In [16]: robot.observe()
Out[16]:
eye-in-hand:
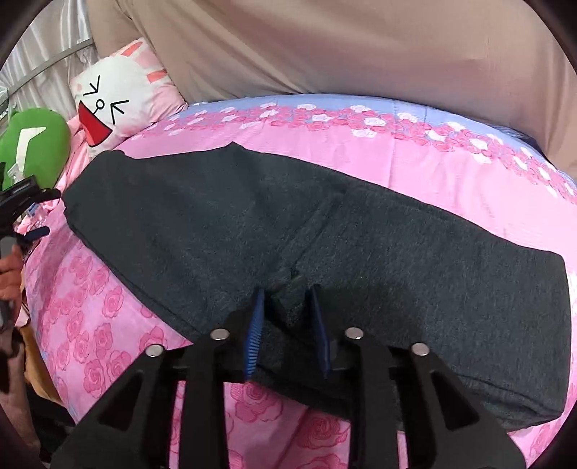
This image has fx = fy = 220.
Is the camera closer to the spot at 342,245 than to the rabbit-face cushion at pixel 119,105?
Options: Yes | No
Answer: Yes
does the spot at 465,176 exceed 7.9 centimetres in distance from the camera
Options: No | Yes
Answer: Yes
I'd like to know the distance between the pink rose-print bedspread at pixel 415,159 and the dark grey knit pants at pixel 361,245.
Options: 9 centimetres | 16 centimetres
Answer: 16 centimetres
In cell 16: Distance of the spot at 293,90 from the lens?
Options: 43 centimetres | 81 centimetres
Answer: 43 centimetres
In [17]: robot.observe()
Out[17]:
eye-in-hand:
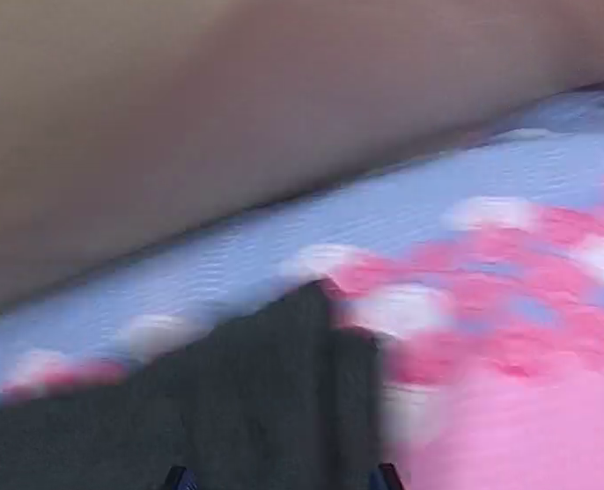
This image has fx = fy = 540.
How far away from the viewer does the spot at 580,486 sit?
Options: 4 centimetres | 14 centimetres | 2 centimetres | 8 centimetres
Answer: 14 centimetres
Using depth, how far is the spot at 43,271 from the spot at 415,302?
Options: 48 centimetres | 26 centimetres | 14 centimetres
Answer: 26 centimetres
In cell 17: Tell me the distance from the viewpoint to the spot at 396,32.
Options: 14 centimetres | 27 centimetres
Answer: 27 centimetres
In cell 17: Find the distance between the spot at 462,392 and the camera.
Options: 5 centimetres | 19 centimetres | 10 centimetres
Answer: 19 centimetres
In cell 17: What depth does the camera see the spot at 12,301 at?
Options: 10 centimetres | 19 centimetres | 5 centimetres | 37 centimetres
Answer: 37 centimetres
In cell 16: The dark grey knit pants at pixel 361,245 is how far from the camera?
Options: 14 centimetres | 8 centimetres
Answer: 14 centimetres
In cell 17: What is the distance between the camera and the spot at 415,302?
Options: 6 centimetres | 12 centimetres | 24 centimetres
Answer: 24 centimetres
